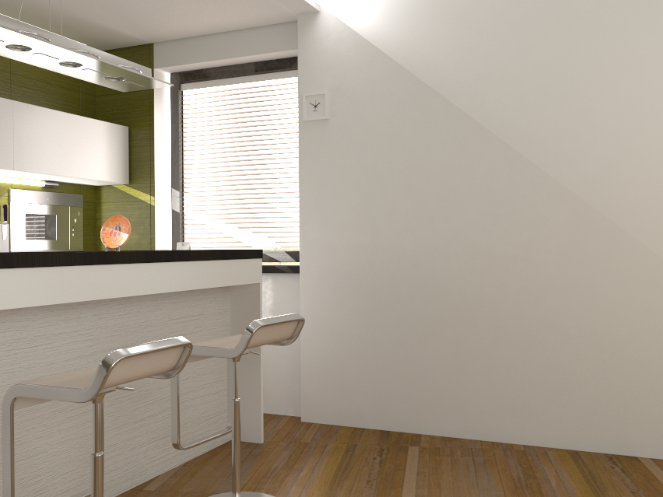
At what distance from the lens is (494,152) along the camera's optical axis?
401cm

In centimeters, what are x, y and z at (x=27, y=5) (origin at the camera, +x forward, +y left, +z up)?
(430, 190, 152)

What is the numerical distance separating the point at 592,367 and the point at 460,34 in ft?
6.76

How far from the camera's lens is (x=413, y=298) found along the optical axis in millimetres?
4213

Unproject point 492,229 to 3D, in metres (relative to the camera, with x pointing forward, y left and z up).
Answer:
(4.02, -0.94, 0.11)

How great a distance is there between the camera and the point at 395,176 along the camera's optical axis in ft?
14.0

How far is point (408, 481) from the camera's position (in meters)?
3.36

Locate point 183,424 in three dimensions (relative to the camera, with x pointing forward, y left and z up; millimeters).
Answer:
(3677, 789, -935)

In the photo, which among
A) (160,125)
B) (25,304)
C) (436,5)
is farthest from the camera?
(160,125)

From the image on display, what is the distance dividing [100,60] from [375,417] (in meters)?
2.62

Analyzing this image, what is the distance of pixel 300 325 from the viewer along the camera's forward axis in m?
3.06

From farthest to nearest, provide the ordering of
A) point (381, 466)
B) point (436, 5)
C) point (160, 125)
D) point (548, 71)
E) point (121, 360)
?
1. point (160, 125)
2. point (436, 5)
3. point (548, 71)
4. point (381, 466)
5. point (121, 360)

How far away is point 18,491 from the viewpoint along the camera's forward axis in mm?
2693

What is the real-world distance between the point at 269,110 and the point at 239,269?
1.58 metres

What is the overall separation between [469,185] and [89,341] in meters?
2.28

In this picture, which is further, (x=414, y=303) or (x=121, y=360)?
(x=414, y=303)

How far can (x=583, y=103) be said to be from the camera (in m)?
3.82

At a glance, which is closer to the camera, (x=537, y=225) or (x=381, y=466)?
(x=381, y=466)

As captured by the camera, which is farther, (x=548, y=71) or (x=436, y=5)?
(x=436, y=5)

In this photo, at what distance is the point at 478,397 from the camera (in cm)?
406

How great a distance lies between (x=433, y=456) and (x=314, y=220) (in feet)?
5.36

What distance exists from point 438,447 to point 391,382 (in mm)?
523

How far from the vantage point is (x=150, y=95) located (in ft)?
16.8
